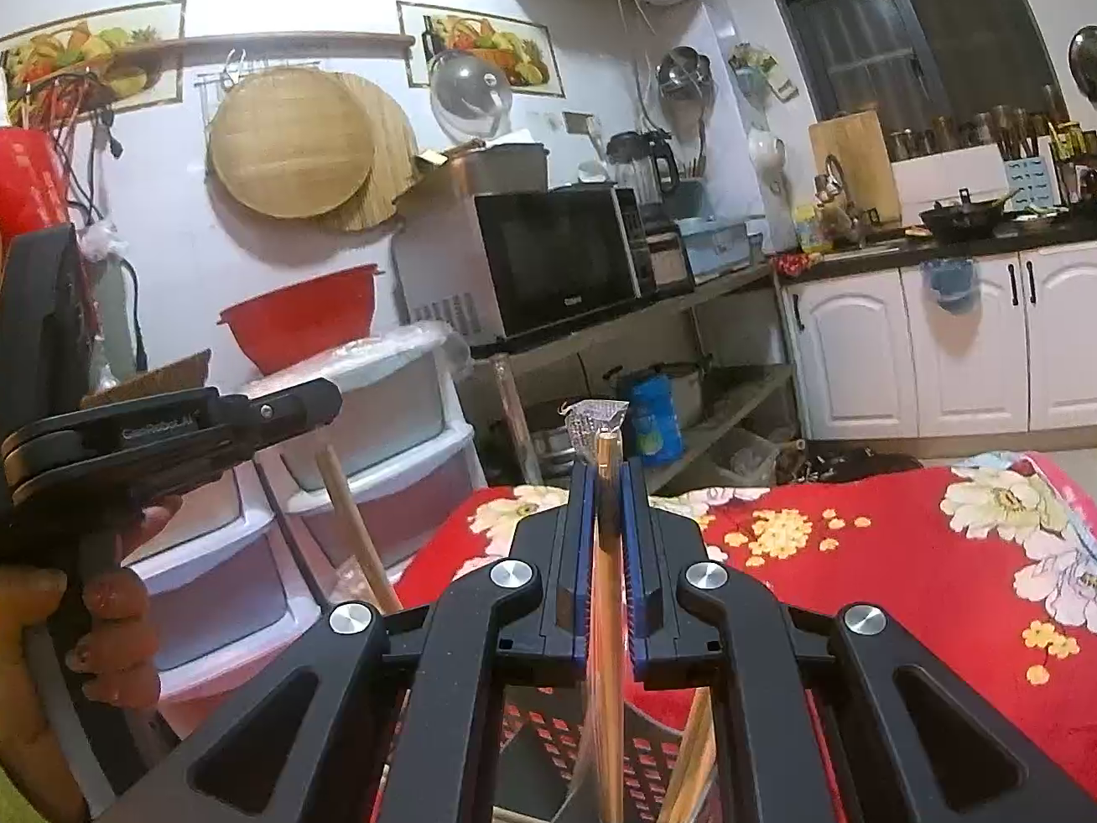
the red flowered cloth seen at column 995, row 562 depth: 0.317m
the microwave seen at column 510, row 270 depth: 0.886m
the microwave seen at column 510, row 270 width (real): 0.277m
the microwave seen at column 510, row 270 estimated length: 0.568m
